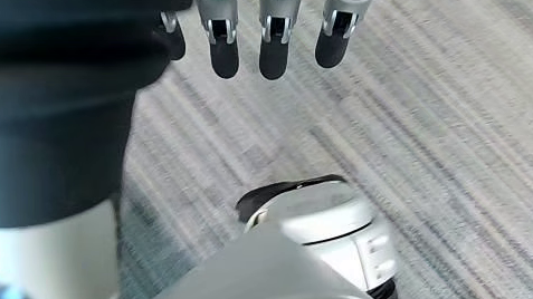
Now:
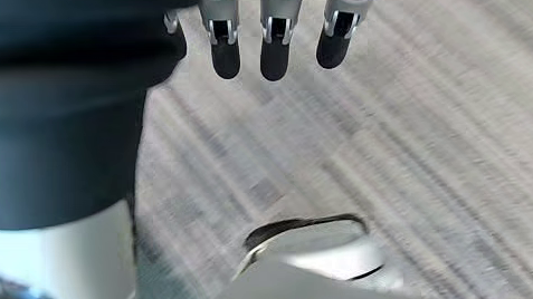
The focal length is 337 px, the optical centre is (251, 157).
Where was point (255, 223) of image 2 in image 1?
[246, 187]
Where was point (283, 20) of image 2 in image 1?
on the gripper
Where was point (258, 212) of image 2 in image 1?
[249, 176]
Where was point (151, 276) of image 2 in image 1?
[147, 237]
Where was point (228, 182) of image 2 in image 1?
[221, 147]
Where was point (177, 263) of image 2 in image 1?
[172, 226]
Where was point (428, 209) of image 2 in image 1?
[408, 170]
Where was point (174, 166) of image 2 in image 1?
[169, 133]
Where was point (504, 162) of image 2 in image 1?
[481, 126]
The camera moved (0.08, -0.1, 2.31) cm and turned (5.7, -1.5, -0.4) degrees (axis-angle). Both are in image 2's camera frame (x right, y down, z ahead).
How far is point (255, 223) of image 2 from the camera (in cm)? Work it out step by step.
Match in image 1: (246, 187)
Lens distortion: small
Without the rotation = (246, 187) rotated by (-5.7, 1.5, 0.4) degrees = (254, 221)
Disparity in y = 221 - 223 = -2 px, too small to triangulate
Depth ≈ 49.6 cm
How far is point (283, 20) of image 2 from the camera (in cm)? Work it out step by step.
Match in image 1: it moves with the camera, so can't triangulate
Depth ≈ 16.0 cm
